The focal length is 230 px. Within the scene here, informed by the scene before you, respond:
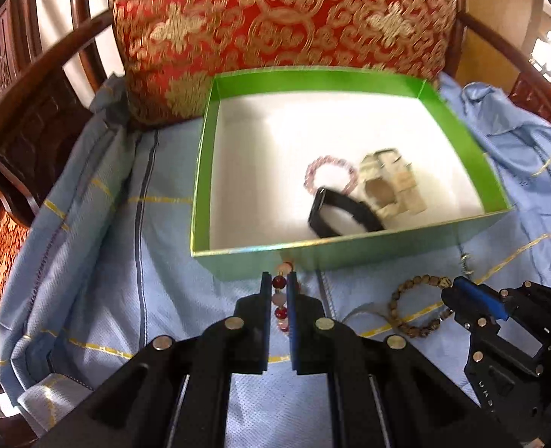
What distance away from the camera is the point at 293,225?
0.695 feet

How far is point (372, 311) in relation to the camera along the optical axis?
176 millimetres

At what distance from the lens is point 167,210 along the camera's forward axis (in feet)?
0.713

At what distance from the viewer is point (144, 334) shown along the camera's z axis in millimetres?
162

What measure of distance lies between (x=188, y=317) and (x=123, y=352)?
0.075m

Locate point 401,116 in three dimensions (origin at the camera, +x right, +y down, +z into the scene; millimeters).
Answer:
(175, -148, 263)

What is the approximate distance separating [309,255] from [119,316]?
0.588 feet

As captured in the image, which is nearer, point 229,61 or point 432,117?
point 229,61

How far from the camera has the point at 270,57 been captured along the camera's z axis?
0.663 ft

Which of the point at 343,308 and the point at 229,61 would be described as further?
the point at 229,61

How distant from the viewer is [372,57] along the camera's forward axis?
0.201 meters

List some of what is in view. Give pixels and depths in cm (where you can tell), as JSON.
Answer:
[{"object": "pink bead bracelet", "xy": [328, 174]}, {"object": "black band", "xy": [340, 216]}, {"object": "pale strap watch", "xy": [389, 187]}, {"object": "green box", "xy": [353, 255], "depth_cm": 16.3}]

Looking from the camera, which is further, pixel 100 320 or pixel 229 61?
pixel 229 61

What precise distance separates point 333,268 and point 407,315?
8.3cm

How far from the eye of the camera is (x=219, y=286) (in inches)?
7.47

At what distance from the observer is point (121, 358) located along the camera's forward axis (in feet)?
0.474

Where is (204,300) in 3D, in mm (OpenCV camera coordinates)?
(-60, 65, 183)

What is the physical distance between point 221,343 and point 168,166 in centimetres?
23.2
